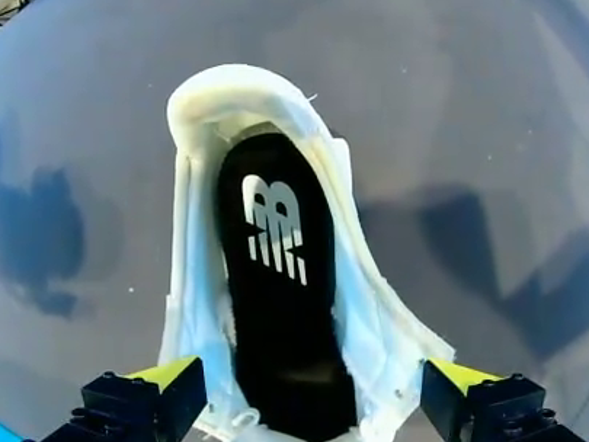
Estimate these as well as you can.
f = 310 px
Q: Camera distance of pixel (x=115, y=372)? (Unit: cm) Reply in plain English.
A: From the viewpoint of this photo, pixel (x=115, y=372) is 21.2 cm away.
Q: Compare the depth of pixel (x=550, y=365) and pixel (x=192, y=134). Which is farther? Reply in plain English.
A: Comparing pixel (x=550, y=365) with pixel (x=192, y=134), the object at greater depth is pixel (x=550, y=365).
Q: Which lies at the greater depth: pixel (x=291, y=102) or pixel (x=546, y=115)? Reply in plain English.
A: Of pixel (x=291, y=102) and pixel (x=546, y=115), the one with the larger depth is pixel (x=546, y=115).
